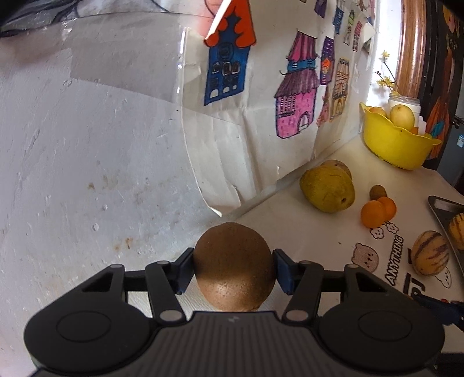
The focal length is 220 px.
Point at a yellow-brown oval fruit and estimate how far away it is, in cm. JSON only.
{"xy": [232, 258], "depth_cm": 11.8}
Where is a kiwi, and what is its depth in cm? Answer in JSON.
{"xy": [377, 191], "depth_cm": 25.7}
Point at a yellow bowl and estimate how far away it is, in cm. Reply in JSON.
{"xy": [393, 144], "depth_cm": 34.1}
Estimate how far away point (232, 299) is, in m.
0.112
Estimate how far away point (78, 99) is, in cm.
7.1
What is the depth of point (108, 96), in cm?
8.2
